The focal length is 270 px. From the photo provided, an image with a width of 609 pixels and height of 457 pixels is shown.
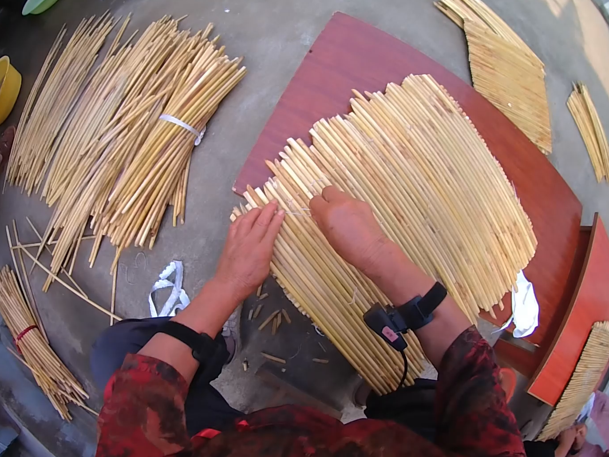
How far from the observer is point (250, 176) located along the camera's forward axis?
1.449ft

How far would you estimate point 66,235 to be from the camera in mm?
585

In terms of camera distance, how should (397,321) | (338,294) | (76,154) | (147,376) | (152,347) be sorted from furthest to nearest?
1. (76,154)
2. (338,294)
3. (397,321)
4. (152,347)
5. (147,376)

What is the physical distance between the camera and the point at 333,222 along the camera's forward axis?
0.334 m

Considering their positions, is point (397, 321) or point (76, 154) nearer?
point (397, 321)

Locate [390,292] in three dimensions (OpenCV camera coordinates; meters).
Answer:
(0.106, 0.077, 0.315)

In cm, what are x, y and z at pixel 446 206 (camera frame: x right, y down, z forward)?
(26.1, -4.1, 45.3)

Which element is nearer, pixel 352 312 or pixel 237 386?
pixel 352 312

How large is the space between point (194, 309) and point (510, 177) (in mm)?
650

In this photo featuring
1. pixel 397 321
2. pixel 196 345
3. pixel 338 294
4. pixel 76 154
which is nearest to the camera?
pixel 196 345

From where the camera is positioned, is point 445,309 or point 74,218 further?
point 74,218

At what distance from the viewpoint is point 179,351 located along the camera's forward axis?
262 millimetres

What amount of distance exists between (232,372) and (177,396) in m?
0.491

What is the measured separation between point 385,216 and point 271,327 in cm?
40.2

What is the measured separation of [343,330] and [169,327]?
0.940ft

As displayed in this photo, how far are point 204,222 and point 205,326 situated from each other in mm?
381

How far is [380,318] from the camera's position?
331 mm

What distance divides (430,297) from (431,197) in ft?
0.724

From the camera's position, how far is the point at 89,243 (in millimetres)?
624

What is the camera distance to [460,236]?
0.454m

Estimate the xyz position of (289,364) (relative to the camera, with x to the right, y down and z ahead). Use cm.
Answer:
(-3.4, 36.0, 65.9)

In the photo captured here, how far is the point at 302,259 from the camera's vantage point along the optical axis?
44.1cm

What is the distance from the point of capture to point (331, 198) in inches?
14.17
